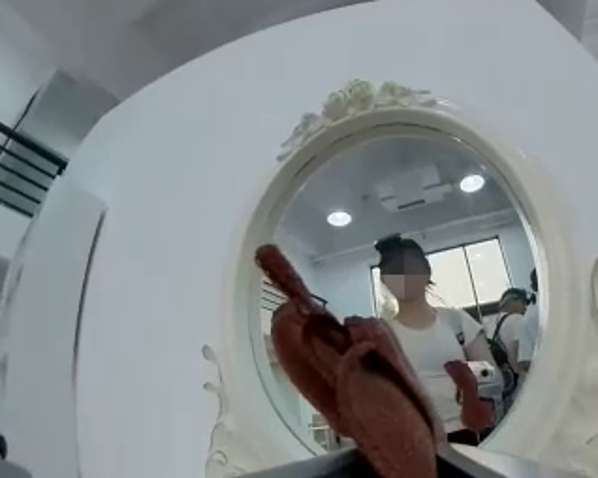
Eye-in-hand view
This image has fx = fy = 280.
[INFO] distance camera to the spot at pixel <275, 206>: 56 centimeters.
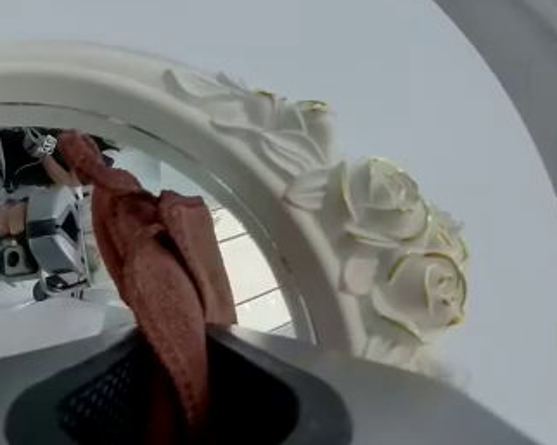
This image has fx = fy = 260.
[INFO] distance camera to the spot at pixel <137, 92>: 13 centimeters.
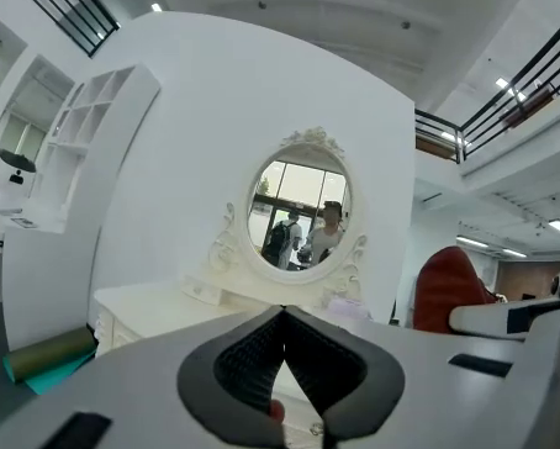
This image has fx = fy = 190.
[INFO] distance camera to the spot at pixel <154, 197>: 88 centimeters.
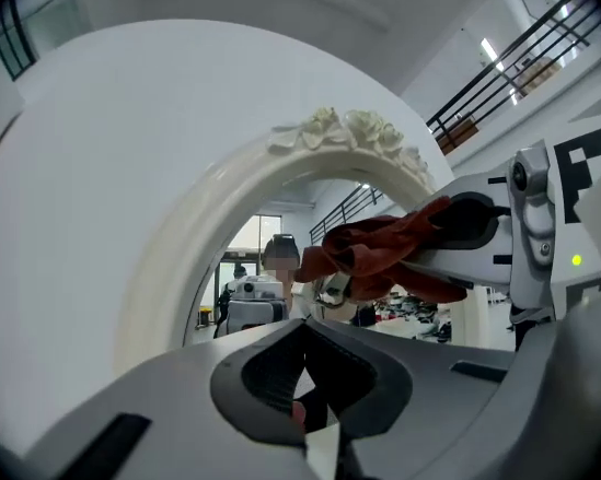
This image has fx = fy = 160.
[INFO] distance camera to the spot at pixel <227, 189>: 13 centimeters.
